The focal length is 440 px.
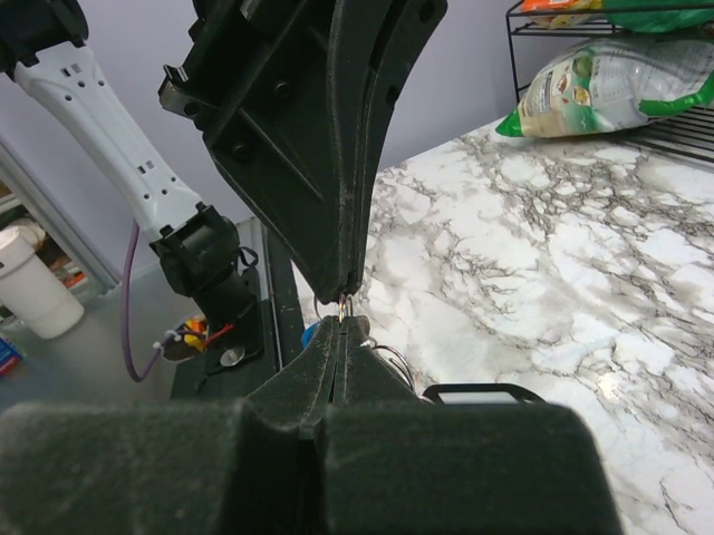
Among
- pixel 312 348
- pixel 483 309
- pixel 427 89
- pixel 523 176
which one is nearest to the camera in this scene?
pixel 312 348

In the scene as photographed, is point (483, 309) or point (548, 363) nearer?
point (548, 363)

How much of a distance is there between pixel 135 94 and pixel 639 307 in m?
0.711

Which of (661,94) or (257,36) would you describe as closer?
(257,36)

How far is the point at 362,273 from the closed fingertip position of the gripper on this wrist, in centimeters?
2.3

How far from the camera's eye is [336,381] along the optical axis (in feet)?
0.299

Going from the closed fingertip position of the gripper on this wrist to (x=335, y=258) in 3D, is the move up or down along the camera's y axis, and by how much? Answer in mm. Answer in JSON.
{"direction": "up", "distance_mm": 24}

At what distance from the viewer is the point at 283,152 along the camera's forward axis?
162mm

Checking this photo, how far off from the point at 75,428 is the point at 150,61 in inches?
29.31

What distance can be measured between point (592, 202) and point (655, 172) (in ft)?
0.281

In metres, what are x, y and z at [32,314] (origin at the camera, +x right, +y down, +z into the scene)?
(-0.504, 0.069, 0.667)

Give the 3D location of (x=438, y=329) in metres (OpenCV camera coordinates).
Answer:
(0.077, 0.058, 0.429)

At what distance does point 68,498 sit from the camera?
0.030 metres

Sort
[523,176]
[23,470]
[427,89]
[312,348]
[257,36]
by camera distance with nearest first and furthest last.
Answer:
[23,470]
[312,348]
[257,36]
[523,176]
[427,89]

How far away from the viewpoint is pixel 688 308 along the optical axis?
1.149 feet

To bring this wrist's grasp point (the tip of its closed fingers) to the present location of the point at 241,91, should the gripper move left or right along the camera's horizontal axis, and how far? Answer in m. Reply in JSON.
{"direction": "left", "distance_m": 0.038}

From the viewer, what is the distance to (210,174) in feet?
2.466

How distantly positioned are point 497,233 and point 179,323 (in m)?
0.438

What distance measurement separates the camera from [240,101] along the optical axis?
6.37 inches

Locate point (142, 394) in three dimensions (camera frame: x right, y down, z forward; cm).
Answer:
(-25.3, 14.4, 50.5)

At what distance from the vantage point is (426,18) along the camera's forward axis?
6.38 inches

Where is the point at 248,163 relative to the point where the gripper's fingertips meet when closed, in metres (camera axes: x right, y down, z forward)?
(-0.039, -0.062, 0.026)

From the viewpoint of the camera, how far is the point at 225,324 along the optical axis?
0.544 m

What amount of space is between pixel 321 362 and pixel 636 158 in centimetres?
58.8

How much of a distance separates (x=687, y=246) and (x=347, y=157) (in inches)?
15.59

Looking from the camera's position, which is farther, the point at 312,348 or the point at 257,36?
the point at 257,36

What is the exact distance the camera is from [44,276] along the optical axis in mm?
668
